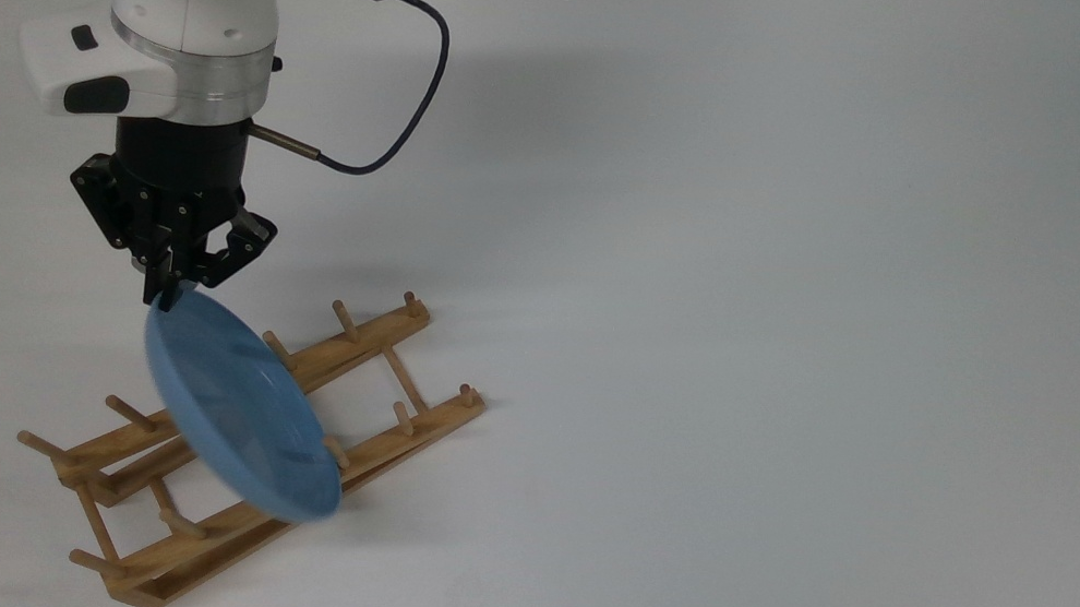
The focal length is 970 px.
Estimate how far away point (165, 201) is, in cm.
61.7
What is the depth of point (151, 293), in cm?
67.4
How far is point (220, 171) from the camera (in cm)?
58.7
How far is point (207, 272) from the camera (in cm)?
64.5
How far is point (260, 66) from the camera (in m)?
0.548
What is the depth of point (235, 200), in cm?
62.4
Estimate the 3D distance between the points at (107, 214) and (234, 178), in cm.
9.9
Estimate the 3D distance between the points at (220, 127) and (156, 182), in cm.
5.1
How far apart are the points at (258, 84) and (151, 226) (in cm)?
14.0
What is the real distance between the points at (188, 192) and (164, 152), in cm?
3.1
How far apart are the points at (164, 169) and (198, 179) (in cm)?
1.9
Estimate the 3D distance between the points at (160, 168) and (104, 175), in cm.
8.0
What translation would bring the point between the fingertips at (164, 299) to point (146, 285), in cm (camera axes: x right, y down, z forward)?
-0.3, -1.0, -2.1
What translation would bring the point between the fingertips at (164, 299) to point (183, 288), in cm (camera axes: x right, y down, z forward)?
2.2, -0.8, -2.0
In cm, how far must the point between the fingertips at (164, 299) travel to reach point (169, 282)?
3.3
